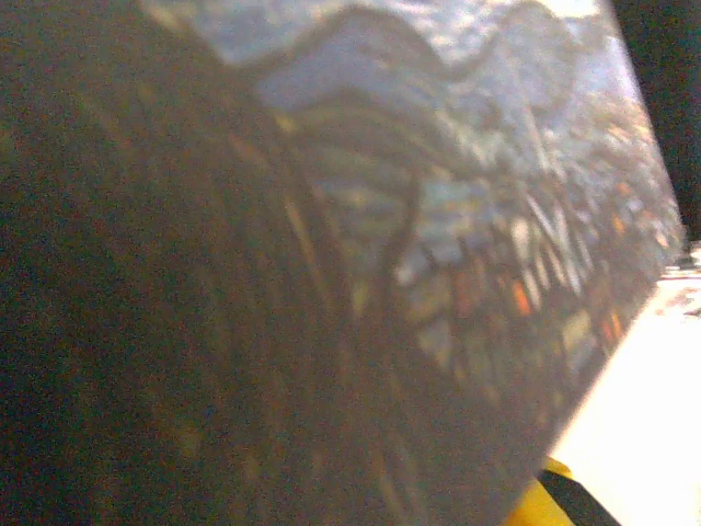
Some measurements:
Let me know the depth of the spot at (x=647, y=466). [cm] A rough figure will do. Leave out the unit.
30
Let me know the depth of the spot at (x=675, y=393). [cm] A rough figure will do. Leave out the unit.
35
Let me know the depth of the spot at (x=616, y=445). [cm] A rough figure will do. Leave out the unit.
27
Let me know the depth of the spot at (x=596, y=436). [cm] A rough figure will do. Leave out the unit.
26
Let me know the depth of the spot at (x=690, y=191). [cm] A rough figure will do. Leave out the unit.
24
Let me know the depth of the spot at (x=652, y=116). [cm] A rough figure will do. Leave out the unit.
25
